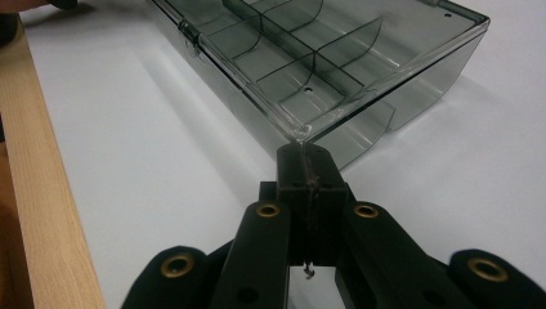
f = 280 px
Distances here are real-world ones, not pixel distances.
From the spot at pixel x=492, y=209 to the spot at pixel x=236, y=195 it is 0.125 metres.
Of the spot at pixel x=253, y=95 and the spot at pixel x=236, y=195, the camera is farther from the spot at pixel x=236, y=195.
The spot at pixel x=423, y=111 lies at a distance from the spot at pixel x=58, y=228 of about 0.227 metres.
In camera coordinates, the spot at pixel x=492, y=209 has a depth of 0.133 metres.
